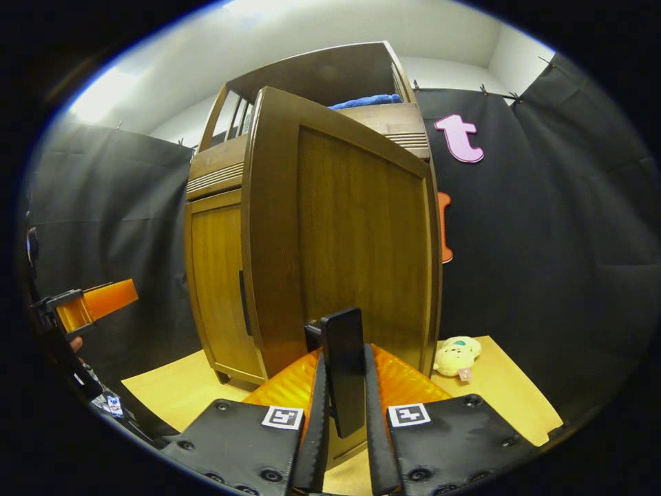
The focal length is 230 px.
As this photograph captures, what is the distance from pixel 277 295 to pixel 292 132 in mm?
139

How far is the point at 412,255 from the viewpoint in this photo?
276 mm

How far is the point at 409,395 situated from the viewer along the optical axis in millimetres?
74

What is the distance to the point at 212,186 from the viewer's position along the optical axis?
1.475ft

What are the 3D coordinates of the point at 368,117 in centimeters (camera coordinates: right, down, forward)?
(6.8, -28.0, 34.4)

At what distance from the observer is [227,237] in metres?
0.436

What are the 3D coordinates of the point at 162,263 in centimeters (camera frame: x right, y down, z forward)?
(-109.4, 10.4, 112.4)

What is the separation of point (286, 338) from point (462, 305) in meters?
0.891

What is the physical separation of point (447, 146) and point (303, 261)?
977 mm

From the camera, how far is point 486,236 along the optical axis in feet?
2.422

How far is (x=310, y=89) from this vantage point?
63.9 centimetres

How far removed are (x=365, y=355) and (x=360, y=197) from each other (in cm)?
15.7

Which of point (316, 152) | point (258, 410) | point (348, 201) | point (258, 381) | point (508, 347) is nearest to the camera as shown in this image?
point (258, 410)

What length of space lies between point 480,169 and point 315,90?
0.777 metres

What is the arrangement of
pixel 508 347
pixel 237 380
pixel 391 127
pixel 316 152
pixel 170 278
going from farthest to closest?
pixel 170 278 → pixel 508 347 → pixel 237 380 → pixel 391 127 → pixel 316 152

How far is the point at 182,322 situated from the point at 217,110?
1374 mm

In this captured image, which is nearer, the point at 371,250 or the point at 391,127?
the point at 371,250

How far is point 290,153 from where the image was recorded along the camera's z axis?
0.151 m

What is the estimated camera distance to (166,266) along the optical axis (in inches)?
45.16

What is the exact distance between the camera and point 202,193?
18.10 inches

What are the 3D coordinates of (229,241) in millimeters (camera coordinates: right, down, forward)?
(-215, -17, 434)

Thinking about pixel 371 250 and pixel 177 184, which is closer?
pixel 371 250

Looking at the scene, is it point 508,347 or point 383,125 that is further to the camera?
point 508,347
